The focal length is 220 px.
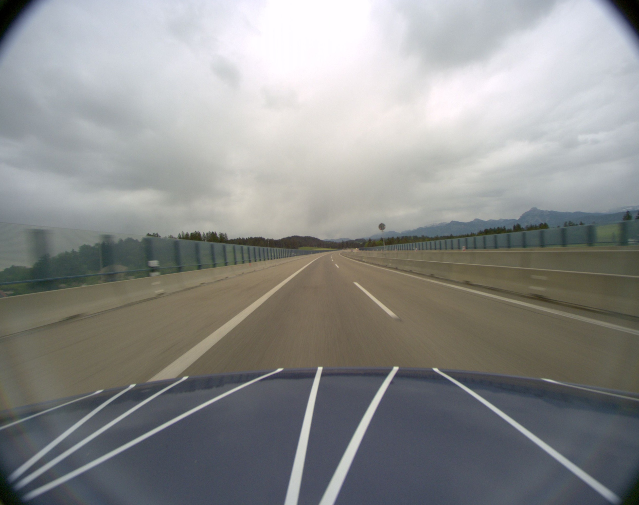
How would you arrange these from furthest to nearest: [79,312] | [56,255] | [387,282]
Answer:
[387,282] → [56,255] → [79,312]

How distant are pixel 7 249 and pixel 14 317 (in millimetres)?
2364

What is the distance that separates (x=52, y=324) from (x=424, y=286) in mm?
11919

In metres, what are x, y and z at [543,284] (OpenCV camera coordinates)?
(6.14, 0.80, 6.17)

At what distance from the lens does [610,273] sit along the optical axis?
6051 millimetres

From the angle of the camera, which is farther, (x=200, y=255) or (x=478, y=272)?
(x=200, y=255)

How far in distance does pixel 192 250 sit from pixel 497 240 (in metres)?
33.7

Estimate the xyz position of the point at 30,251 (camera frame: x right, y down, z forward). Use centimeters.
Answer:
(-792, -9, 613)

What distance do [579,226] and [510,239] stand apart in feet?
23.8

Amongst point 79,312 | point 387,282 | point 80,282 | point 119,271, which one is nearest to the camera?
point 79,312

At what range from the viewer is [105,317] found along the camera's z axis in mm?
6404

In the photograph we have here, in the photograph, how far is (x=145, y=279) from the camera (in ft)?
33.1

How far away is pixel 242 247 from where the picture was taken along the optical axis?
22284 mm

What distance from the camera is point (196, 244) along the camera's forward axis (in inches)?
560

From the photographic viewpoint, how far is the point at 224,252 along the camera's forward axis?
18.3m

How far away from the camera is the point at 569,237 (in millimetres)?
20023

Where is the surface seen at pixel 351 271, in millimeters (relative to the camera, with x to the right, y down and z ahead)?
(2540, 1376, 18465)

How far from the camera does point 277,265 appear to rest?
96.6ft

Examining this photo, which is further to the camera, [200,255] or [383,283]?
[200,255]

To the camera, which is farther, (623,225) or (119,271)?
(623,225)

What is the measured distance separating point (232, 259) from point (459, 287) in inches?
670

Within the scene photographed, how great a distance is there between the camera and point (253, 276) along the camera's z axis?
1675 cm

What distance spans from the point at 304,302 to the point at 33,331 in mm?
6261
